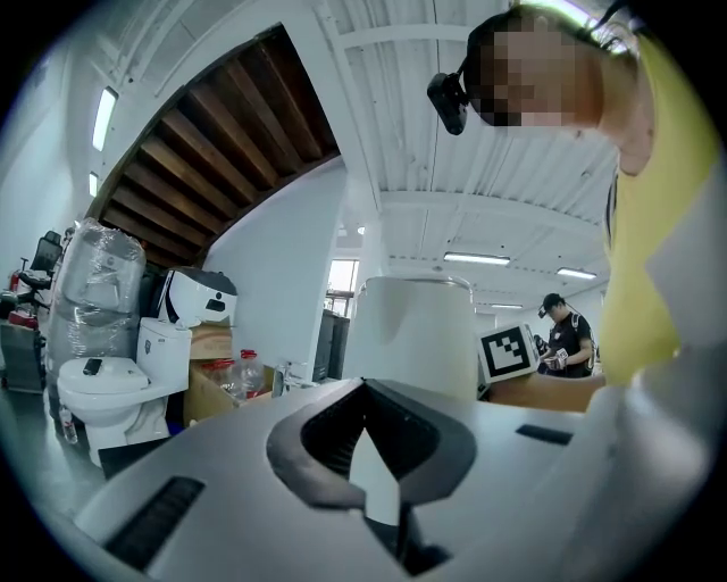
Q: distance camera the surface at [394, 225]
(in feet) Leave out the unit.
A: 9.0
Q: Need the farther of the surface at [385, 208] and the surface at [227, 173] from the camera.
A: surface at [385, 208]
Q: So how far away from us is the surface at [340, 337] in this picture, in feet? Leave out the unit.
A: 6.6
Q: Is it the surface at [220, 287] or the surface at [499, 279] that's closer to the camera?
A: surface at [220, 287]
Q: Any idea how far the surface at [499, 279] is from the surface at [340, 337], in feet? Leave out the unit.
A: 13.4
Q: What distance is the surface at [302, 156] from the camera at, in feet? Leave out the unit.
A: 4.6
